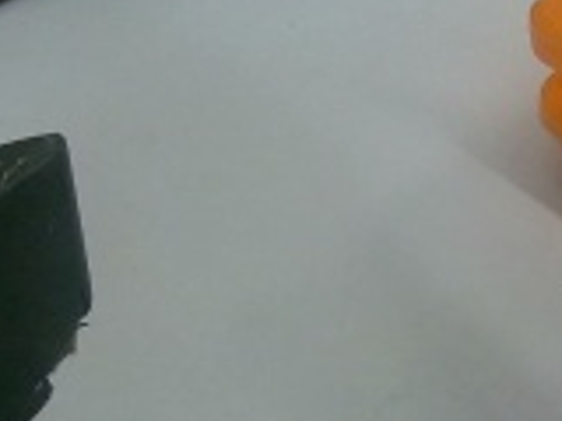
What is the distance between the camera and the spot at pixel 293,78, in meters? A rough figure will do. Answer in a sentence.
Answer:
From where the picture was taken, the spot at pixel 293,78 is about 0.27 m away.
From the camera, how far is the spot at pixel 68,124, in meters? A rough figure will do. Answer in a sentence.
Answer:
The spot at pixel 68,124 appears at a camera distance of 0.28 m.
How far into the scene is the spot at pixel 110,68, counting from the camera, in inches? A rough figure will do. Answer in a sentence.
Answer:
The spot at pixel 110,68 has a depth from the camera of 12 in.
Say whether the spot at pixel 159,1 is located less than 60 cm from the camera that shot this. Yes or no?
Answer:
yes
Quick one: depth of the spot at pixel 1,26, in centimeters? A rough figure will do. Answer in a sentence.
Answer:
The camera sees the spot at pixel 1,26 at a depth of 34 cm.
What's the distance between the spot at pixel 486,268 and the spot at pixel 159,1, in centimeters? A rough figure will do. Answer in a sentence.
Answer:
In the real scene, the spot at pixel 486,268 and the spot at pixel 159,1 are separated by 19 cm, point to point.
